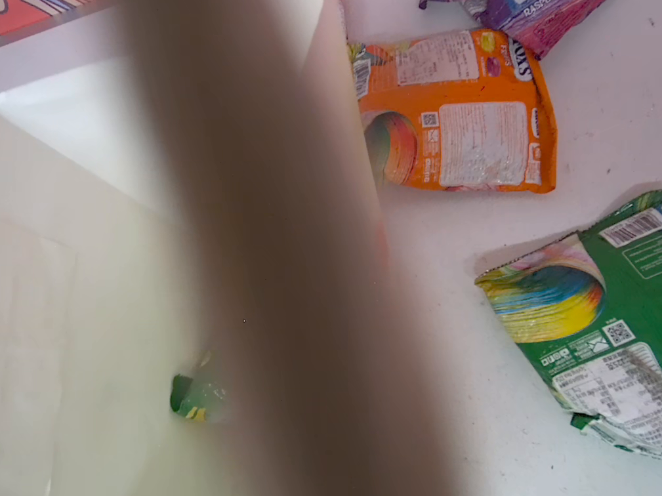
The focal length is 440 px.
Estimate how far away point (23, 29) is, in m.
0.605
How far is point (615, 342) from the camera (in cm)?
26.2
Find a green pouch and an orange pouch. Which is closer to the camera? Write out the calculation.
Green pouch: pixel (649, 345), depth ≈ 25.7 cm
Orange pouch: pixel (452, 91), depth ≈ 32.8 cm
Comparison: 25.7 < 32.8
Answer: green pouch
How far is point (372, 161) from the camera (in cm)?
33.5
